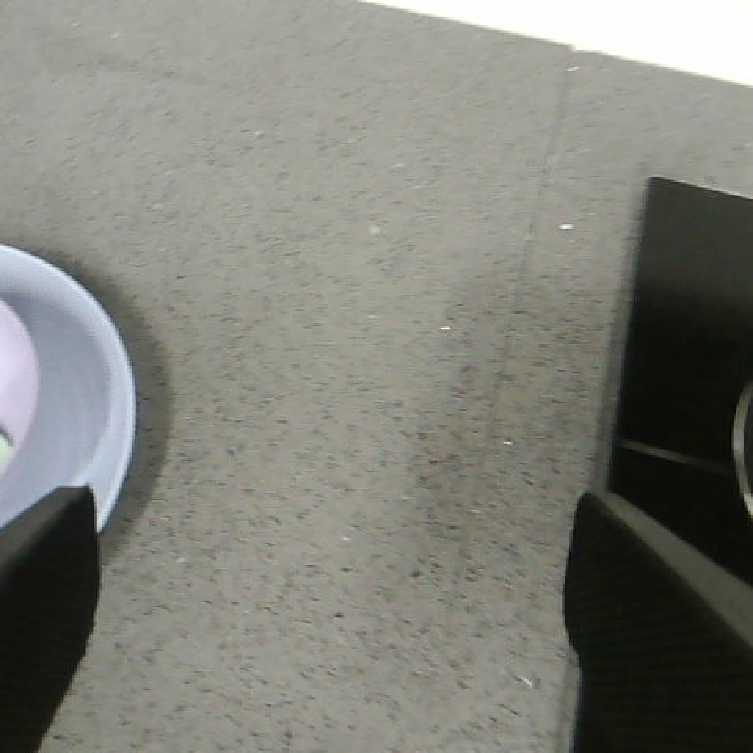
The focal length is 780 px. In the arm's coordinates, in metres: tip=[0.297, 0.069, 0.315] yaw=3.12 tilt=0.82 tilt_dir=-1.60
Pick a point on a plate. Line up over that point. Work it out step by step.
Plate: at (96, 385)
Where the gripper would land: (326, 672)
Gap right in the image ≈ -0.118 m
Gap up in the image ≈ 0.131 m
Image right, in the arm's axes = (cos(yaw), sin(yaw)) = (cos(3.12), sin(3.12)) = (-1.000, 0.022)
Image up, in the arm's axes = (-sin(yaw), cos(yaw)) = (-0.022, -1.000)
Move = gap right × image right + gap up × image up = -0.118 × (-1.000, 0.022) + 0.131 × (-0.022, -1.000) = (0.115, -0.134) m
Goal = tip + move = (0.297, 0.069) + (0.115, -0.134) = (0.412, -0.065) m
Distance to move = √(0.115² + (-0.134)²) = 0.177 m
Lined up already (within 0.02 m)? 0.177 ≥ 0.02, so no
